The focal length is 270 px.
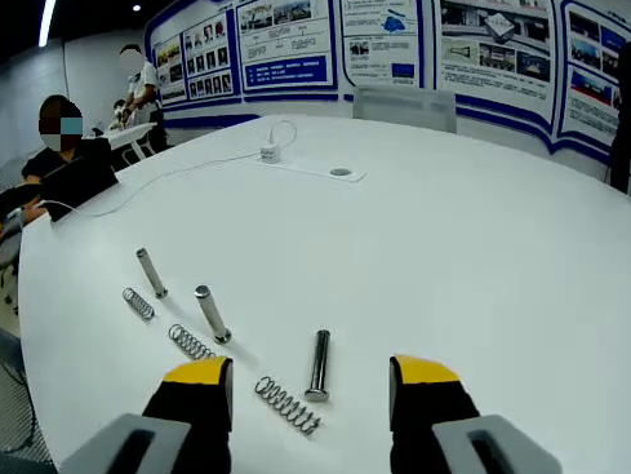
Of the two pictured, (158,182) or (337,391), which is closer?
(337,391)

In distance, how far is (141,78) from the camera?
6.269 ft

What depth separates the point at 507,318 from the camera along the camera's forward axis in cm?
20.4

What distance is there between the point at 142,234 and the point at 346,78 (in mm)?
2162

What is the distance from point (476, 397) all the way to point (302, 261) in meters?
0.218

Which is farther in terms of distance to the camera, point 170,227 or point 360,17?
point 360,17

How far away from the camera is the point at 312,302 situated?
245 millimetres

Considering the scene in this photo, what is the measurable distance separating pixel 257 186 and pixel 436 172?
0.355 metres

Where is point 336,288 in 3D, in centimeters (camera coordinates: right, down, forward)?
(2.0, 5.0, 25.9)

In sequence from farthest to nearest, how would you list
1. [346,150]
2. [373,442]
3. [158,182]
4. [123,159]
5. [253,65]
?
[253,65], [123,159], [346,150], [158,182], [373,442]

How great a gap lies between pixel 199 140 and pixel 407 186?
77.4cm

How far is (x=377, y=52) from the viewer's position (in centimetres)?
172.5

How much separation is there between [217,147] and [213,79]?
108.84 inches

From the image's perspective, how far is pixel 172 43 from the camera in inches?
108.70

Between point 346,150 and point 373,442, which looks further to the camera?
point 346,150

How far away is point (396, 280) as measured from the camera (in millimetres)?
263

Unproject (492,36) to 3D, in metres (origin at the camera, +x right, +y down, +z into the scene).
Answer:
(1.226, -1.366, 1.182)

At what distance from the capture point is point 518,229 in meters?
0.324

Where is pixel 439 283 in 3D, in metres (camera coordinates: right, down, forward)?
(0.126, 0.047, 0.253)

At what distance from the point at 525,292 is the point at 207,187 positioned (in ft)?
1.747

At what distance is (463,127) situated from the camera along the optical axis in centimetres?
169.5

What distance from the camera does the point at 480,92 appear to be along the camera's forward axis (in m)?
1.475

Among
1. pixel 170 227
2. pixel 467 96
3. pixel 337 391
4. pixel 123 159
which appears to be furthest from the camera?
pixel 123 159
